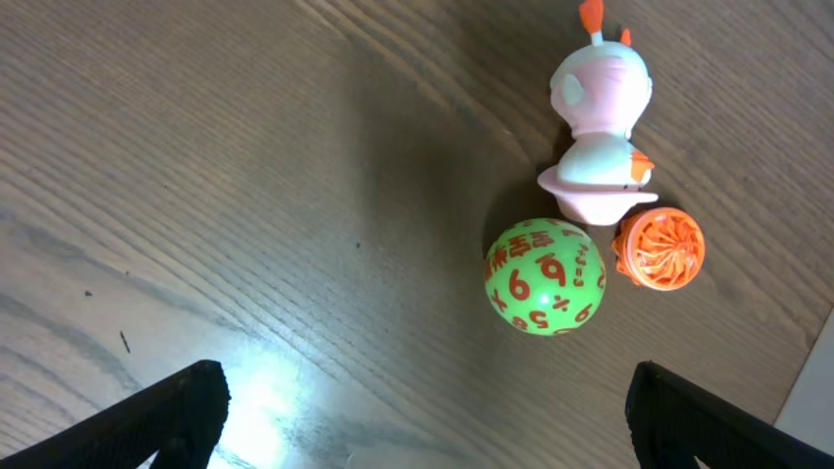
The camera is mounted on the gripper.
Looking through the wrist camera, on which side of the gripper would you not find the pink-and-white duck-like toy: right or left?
Left.

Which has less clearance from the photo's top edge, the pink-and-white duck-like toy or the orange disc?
The pink-and-white duck-like toy.

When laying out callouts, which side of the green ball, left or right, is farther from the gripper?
Right.

